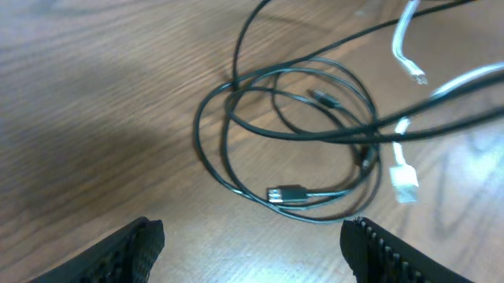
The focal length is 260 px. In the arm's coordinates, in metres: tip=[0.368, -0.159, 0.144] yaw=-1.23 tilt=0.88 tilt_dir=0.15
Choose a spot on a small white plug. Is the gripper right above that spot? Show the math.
Small white plug: at (404, 180)
Where the gripper would land: (214, 242)
Error right in the image ≈ 0.222 m
Error up in the image ≈ 0.072 m
Image right, in the arm's axes = (cos(yaw), sin(yaw)) = (cos(-1.23), sin(-1.23)) = (0.334, -0.942)
Image up, in the arm's axes = (-sin(yaw), cos(yaw)) = (0.942, 0.334)
Move = error right * image right + error up * image up = 0.222 * (0.334, -0.942) + 0.072 * (0.942, 0.334) = (0.142, -0.185) m
New position = tip + move = (0.368, -0.159) + (0.142, -0.185) = (0.510, -0.344) m
Distance to move = sqrt(0.142^2 + (-0.185)^2) = 0.233 m
Lined up (within 0.02 m)? 0.233 >= 0.02, so no
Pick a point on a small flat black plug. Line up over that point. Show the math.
Small flat black plug: at (287, 193)
Where the gripper would land: (214, 242)
Error right in the image ≈ 0.071 m
Error up in the image ≈ 0.047 m
Image right, in the arm's axes = (cos(yaw), sin(yaw)) = (cos(-1.23), sin(-1.23)) = (0.334, -0.942)
Image up, in the arm's axes = (-sin(yaw), cos(yaw)) = (0.942, 0.334)
Move = error right * image right + error up * image up = 0.071 * (0.334, -0.942) + 0.047 * (0.942, 0.334) = (0.068, -0.051) m
New position = tip + move = (0.368, -0.159) + (0.068, -0.051) = (0.436, -0.210) m
Distance to move = sqrt(0.068^2 + (-0.051)^2) = 0.085 m
Lined up to begin with (within 0.02 m)? 0.085 >= 0.02, so no
